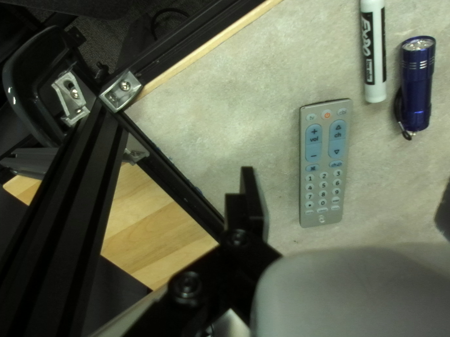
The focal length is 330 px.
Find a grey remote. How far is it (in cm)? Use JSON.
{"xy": [325, 117], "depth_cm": 30.7}
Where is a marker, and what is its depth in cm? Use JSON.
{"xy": [371, 14], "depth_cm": 25.9}
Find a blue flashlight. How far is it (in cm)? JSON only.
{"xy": [412, 100], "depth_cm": 30.7}
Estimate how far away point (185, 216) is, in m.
0.394
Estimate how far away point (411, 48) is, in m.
0.279
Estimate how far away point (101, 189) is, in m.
0.217
